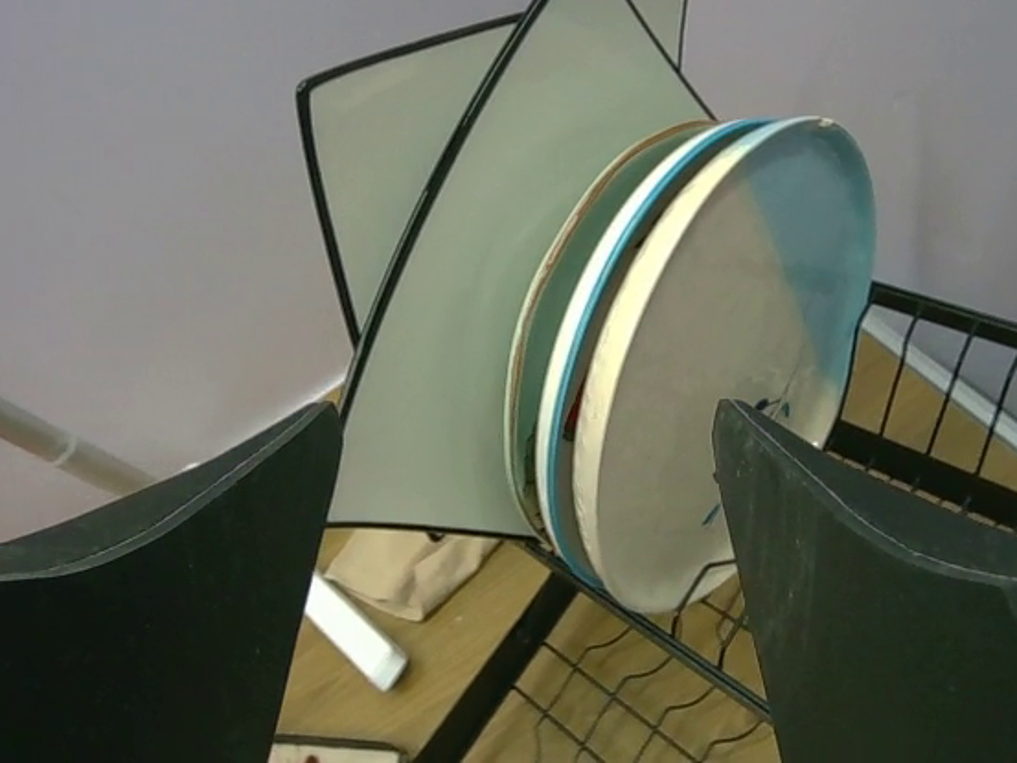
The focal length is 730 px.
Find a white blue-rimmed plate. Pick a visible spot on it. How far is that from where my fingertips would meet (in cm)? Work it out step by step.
Where the fingertips would meet: pixel (521, 421), depth ≈ 14.9 cm
White blue-rimmed plate: pixel (740, 298), depth ≈ 28.0 cm
Forward = object depth − fingertip depth = 28.0 − 14.9 = 13.1 cm
Right of the fingertips ≈ 7.9 cm
Down from the fingertips ≈ -3.0 cm
Straight-line distance = √(forward² + right² + down²) = √(13.1² + 7.9² + (-3.0)²) = 15.6 cm
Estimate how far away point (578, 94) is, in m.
0.274
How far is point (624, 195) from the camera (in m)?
0.256
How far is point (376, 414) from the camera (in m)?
0.244
